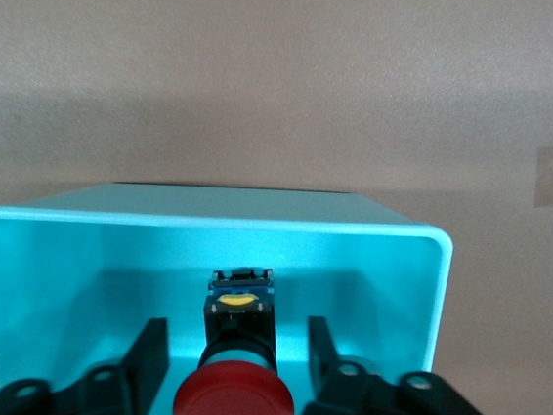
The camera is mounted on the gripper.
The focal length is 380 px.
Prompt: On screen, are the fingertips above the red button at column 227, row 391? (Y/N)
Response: Y.

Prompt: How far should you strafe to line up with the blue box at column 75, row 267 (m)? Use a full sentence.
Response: To line the gripper up with the blue box at column 75, row 267, it needs to move 0.072 m to the left.

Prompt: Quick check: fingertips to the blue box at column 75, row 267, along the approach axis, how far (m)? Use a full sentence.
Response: The along-axis distance from the fingertips to the blue box at column 75, row 267 works out to 0.005 m.

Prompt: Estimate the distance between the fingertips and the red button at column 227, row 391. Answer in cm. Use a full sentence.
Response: From the fingertips, the distance to the red button at column 227, row 391 comes to 5.1 cm.

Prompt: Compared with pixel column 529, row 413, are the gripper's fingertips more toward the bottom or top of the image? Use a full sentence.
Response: The gripper's fingertips are closer to the top edge than pixel column 529, row 413.

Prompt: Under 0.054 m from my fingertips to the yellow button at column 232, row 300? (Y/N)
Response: Y

